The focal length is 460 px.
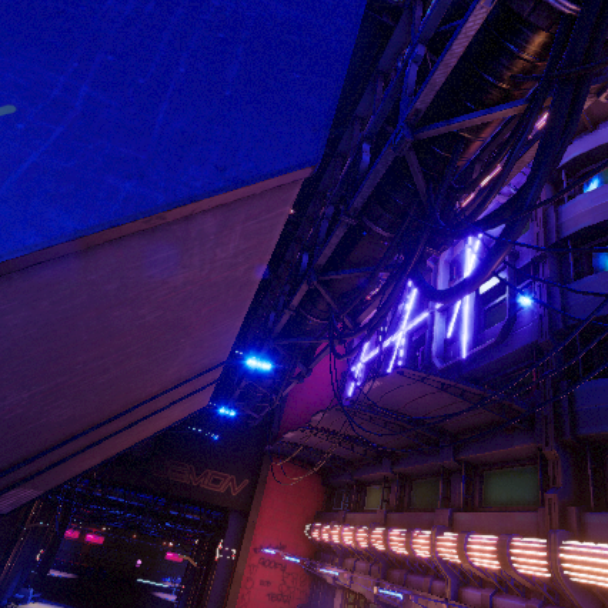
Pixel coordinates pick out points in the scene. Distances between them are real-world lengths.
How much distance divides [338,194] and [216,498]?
23271 mm

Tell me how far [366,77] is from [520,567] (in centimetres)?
1268

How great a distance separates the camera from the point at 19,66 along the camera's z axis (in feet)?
10.8

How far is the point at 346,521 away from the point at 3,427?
21.2 metres

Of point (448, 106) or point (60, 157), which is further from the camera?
point (448, 106)

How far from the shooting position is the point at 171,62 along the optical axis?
3696 mm

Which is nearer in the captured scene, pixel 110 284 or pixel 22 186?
pixel 22 186

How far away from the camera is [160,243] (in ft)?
11.9

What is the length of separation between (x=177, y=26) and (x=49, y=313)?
265 cm

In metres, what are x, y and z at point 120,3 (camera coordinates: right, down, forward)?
(-1.55, -2.56, 3.80)

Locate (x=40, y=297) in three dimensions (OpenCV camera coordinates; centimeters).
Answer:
(-193, -6, 343)

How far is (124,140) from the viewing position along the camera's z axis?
3.28m

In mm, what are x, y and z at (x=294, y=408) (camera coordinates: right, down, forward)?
(-550, 6796, 30476)

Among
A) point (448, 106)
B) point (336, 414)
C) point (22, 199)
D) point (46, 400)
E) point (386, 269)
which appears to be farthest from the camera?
point (336, 414)

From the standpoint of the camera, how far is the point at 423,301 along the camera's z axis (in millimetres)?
23820

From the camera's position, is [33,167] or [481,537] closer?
[33,167]

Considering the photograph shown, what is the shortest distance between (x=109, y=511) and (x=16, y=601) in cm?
1118

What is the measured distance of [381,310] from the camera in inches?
326

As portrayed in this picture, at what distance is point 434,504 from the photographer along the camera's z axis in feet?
57.6

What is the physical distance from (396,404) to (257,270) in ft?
35.8

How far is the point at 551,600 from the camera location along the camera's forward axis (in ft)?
35.4

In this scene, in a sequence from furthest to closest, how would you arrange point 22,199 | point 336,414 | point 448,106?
point 336,414 > point 448,106 > point 22,199

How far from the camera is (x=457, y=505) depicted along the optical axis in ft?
51.3
